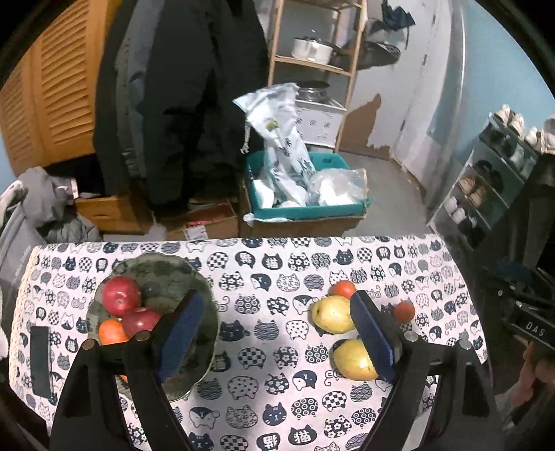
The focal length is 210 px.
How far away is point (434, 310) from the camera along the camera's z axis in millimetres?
366

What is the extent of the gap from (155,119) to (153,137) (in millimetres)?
47

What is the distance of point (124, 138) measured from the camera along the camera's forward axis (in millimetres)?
415

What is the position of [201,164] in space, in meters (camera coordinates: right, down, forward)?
(-0.227, -0.208, 0.591)

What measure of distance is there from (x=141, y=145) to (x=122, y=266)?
0.31m

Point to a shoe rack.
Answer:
(485, 187)

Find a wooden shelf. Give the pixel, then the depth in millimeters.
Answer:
[313, 65], 552 millimeters

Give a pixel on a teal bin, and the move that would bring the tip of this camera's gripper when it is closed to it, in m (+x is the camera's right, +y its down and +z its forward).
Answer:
(308, 208), offset (0.085, -0.100, 0.411)

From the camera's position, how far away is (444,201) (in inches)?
38.89

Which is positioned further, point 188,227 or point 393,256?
point 188,227

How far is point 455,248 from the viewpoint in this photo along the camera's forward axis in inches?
38.50

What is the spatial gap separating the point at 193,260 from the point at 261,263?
127 mm

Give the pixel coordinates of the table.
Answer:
[277, 399]

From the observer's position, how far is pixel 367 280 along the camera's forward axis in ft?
1.33

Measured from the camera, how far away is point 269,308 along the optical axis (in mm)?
330

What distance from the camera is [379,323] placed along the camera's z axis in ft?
0.26

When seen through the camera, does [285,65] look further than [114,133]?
Yes

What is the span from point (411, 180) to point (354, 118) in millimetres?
725

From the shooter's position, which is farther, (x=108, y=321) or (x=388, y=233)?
(x=388, y=233)

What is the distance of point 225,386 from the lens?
234 mm

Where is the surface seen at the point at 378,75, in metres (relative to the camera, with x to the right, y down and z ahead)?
(0.772, -1.198, 1.137)

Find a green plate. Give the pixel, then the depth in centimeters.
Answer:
[163, 271], 35.0 centimeters
